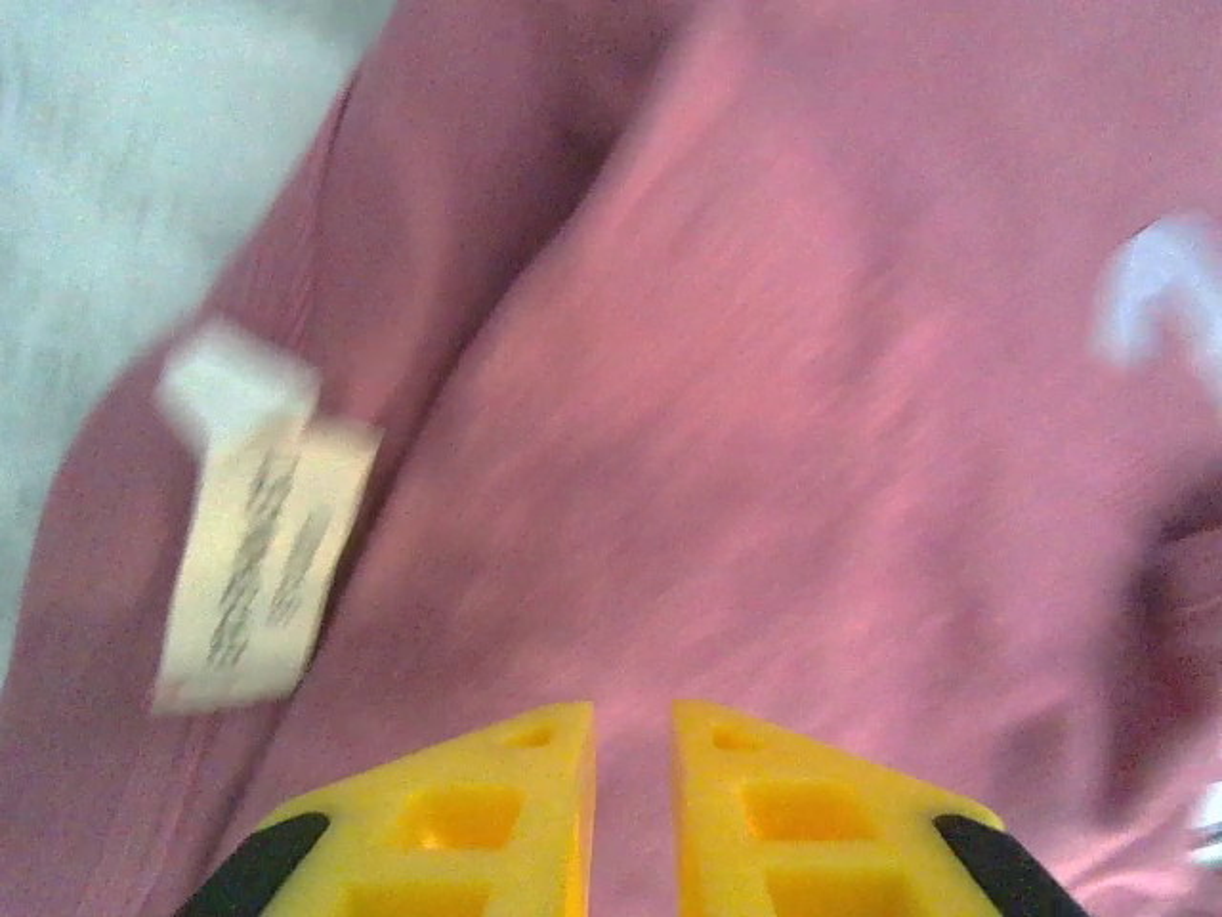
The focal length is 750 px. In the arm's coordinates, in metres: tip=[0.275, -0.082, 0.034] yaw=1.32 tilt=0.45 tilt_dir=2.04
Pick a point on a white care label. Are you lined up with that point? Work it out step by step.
White care label: pixel (258, 554)
Going straight down, the gripper lands at: (612, 714)
Offset right in the picture ≈ -0.042 m
Offset up in the picture ≈ 0.023 m
Picture right, in the arm's axes = (cos(yaw), sin(yaw)) = (cos(1.32), sin(1.32)) = (0.248, 0.969)
Picture up, in the arm's axes = (-sin(yaw), cos(yaw)) = (-0.969, 0.248)
Move = offset right × picture right + offset up × picture up = -0.042 × (0.248, 0.969) + 0.023 × (-0.969, 0.248) = (-0.033, -0.035) m
Goal = tip + move = (0.275, -0.082) + (-0.033, -0.035) = (0.242, -0.117) m
Distance to move = √((-0.033)² + (-0.035)²) = 0.048 m
Lined up (within 0.02 m)? 0.048 ≥ 0.02, so no
